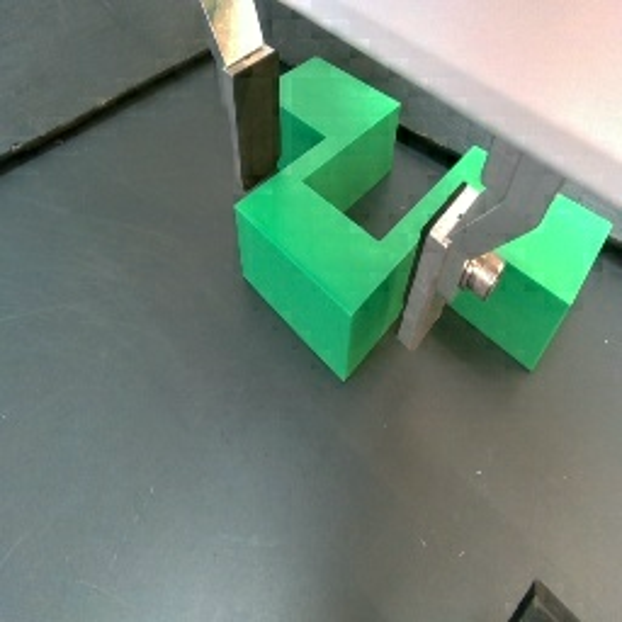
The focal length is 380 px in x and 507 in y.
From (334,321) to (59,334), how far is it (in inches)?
4.51

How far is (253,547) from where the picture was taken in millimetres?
116

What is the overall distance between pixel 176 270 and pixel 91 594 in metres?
0.100

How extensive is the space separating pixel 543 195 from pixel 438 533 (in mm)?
80

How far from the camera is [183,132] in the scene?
0.234 metres

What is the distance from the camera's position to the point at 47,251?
0.181 metres

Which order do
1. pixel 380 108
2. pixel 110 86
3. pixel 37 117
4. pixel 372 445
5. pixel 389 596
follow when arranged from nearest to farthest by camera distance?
pixel 389 596 < pixel 372 445 < pixel 380 108 < pixel 37 117 < pixel 110 86

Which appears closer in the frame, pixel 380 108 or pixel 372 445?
pixel 372 445

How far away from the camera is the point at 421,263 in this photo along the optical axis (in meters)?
0.113

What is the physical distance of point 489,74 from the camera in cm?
6.2

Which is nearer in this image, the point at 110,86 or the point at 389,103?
the point at 389,103

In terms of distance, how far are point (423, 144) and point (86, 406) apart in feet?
0.657

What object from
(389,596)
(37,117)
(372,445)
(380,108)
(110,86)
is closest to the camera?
(389,596)

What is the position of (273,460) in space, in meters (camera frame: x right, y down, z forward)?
(-0.010, 0.038, 0.130)

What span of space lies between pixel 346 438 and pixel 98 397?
0.305 feet

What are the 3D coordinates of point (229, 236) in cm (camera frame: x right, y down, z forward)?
(-3.6, -2.8, 18.6)

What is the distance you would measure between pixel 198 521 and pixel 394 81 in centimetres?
20.9

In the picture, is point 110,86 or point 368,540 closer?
point 368,540

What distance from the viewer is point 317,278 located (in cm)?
13.1

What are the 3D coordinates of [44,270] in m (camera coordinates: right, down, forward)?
(-0.120, -0.015, 0.175)

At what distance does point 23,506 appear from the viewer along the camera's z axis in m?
0.122

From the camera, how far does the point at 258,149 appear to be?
0.526 feet

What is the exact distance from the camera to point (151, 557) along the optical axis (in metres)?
0.115
